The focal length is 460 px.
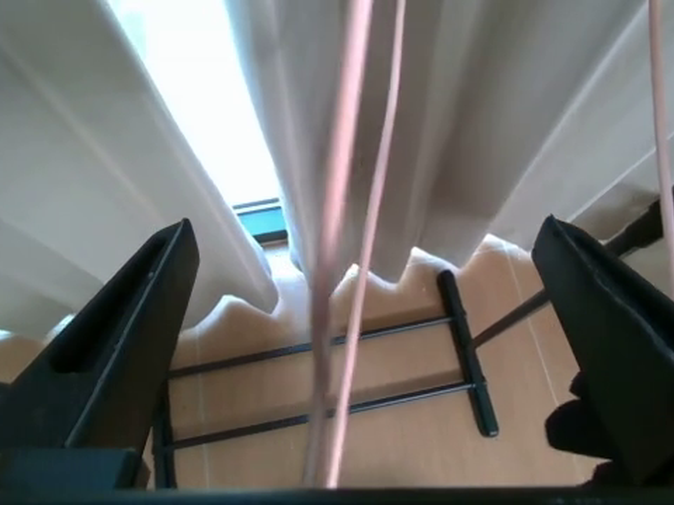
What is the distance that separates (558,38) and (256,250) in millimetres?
594

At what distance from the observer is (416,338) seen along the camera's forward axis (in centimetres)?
111.6

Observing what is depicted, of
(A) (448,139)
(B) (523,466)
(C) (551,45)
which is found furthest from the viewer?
(B) (523,466)

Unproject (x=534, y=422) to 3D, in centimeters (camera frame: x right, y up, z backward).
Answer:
(44.8, -38.9, -103.1)

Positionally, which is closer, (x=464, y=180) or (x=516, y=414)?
(x=464, y=180)

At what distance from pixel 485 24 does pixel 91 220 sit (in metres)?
0.544

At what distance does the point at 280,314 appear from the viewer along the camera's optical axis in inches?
45.64

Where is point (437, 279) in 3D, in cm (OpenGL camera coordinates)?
(25.6, -7.0, -117.2)

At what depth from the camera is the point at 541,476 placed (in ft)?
3.239

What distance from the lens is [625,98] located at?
1.866ft

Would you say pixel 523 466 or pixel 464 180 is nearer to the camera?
pixel 464 180

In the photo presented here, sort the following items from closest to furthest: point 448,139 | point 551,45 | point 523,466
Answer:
point 551,45, point 448,139, point 523,466

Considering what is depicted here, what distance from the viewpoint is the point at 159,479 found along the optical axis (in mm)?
1004

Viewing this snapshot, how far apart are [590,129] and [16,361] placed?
1370 mm

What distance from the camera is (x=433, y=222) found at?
3.009ft

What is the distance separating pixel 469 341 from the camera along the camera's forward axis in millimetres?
1073

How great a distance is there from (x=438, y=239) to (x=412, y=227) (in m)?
0.159

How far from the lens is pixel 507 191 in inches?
28.66

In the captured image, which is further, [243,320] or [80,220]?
[243,320]

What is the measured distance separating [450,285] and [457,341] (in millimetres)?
138

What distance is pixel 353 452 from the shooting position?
102.0 centimetres

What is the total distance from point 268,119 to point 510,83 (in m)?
0.276

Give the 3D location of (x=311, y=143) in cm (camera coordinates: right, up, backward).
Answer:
(-3.2, 13.1, -54.7)
